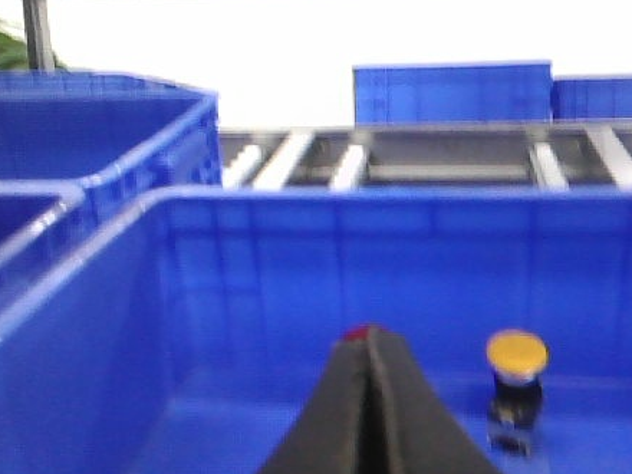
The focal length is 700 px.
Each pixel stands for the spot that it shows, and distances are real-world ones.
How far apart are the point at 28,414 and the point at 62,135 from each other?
0.540 metres

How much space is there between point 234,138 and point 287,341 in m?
0.622

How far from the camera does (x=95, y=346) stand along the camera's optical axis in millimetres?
429

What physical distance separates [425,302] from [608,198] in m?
0.143

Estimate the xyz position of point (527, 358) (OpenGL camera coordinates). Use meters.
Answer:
(0.128, -0.073, -0.423)

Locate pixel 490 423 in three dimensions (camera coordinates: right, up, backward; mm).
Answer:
(112, -119, -453)

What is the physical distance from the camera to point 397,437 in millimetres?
84

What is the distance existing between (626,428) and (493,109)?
790mm

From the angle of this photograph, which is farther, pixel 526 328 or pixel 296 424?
pixel 526 328

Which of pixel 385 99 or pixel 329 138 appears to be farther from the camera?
pixel 385 99

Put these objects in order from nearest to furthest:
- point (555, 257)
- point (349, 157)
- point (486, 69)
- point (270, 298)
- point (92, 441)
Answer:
point (92, 441), point (555, 257), point (270, 298), point (349, 157), point (486, 69)

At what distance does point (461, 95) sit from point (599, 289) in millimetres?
760

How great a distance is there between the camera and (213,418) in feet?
1.686

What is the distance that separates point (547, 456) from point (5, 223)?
411mm

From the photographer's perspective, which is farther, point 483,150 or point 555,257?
point 483,150

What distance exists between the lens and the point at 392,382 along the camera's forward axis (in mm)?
96

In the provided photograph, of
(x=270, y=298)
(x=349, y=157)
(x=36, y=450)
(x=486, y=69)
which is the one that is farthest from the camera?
(x=486, y=69)

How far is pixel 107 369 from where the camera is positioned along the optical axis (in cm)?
44.2

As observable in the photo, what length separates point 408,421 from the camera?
87 millimetres

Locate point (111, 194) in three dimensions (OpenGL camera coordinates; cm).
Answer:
(-15.6, 3.3, -55.3)

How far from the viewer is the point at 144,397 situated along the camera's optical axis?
1.612ft

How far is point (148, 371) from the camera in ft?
1.635

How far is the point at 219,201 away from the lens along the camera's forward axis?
499 millimetres
